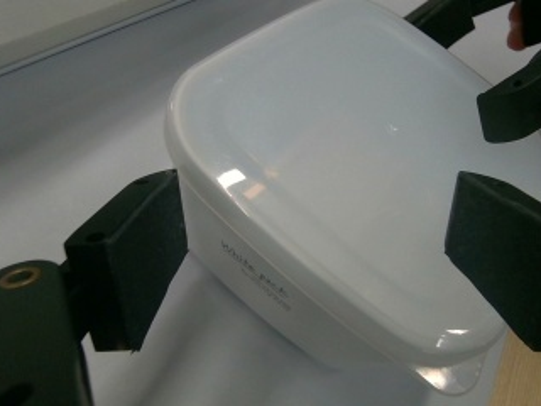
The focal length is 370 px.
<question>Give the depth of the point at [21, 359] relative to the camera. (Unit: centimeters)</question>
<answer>The point at [21, 359] sits about 5.3cm away.</answer>
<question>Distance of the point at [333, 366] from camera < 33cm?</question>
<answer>yes</answer>
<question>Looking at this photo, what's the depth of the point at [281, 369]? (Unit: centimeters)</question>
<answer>It's about 13.6cm away.</answer>
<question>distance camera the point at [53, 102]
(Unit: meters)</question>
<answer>0.170m, roughly.</answer>
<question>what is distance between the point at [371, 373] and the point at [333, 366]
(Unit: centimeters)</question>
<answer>It comes to 1.7cm.</answer>
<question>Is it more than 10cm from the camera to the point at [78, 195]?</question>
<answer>yes</answer>
